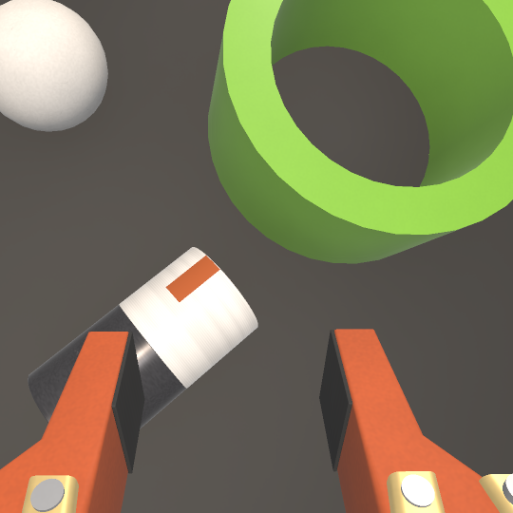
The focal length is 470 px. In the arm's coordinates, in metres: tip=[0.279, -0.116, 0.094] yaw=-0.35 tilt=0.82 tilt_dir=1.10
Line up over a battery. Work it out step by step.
Battery: at (165, 332)
Going straight down, the gripper lands at: (215, 360)
Error right in the image ≈ -0.014 m
Error up in the image ≈ 0.008 m
Image right, in the arm's axes = (cos(yaw), sin(yaw)) = (cos(-0.35), sin(-0.35)) = (0.939, -0.343)
Image up, in the arm's axes = (-sin(yaw), cos(yaw)) = (0.343, 0.939)
Move = error right × image right + error up × image up = -0.014 × (0.939, -0.343) + 0.008 × (0.343, 0.939) = (-0.010, 0.012) m
Target = tip + move = (0.279, -0.116) + (-0.010, 0.012) = (0.269, -0.104) m
Distance to move = √((-0.010)² + 0.012²) = 0.016 m
Lined up already (within 0.02 m)? 0.016 < 0.02, so yes
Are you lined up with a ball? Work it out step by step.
Ball: at (40, 65)
Going straight down, the gripper lands at: (215, 360)
Error right in the image ≈ -0.050 m
Error up in the image ≈ 0.083 m
Image right, in the arm's axes = (cos(yaw), sin(yaw)) = (cos(-0.35), sin(-0.35)) = (0.939, -0.343)
Image up, in the arm's axes = (-sin(yaw), cos(yaw)) = (0.343, 0.939)
Move = error right × image right + error up × image up = -0.050 × (0.939, -0.343) + 0.083 × (0.343, 0.939) = (-0.018, 0.095) m
Target = tip + move = (0.279, -0.116) + (-0.018, 0.095) = (0.261, -0.021) m
Distance to move = √((-0.018)² + 0.095²) = 0.097 m
Lined up (within 0.02 m)? 0.097 ≥ 0.02, so no
